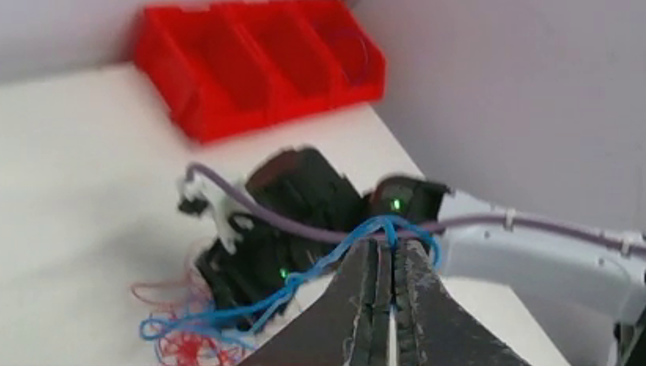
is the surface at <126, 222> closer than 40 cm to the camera no
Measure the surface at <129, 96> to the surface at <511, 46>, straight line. 53.4 cm
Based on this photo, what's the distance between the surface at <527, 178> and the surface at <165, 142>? 53.9 cm
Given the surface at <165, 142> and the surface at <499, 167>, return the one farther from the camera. the surface at <499, 167>
